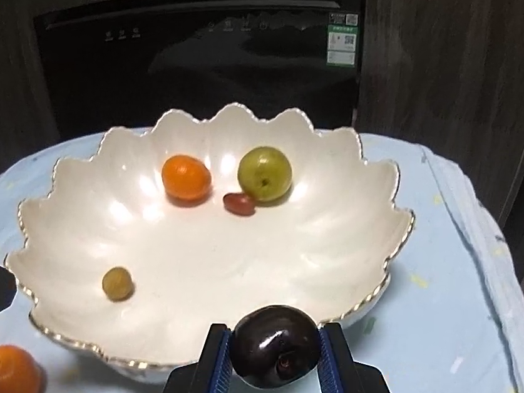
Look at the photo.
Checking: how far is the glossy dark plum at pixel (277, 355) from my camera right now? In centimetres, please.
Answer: Around 10.9 cm.
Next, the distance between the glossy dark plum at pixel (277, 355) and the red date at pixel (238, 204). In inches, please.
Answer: Just about 9.0 in.
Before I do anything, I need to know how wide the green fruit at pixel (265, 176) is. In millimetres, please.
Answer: It's about 48 mm across.
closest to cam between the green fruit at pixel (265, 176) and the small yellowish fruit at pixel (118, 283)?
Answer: The small yellowish fruit is closer.
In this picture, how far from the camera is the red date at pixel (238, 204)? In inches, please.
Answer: About 12.9 in from the camera.
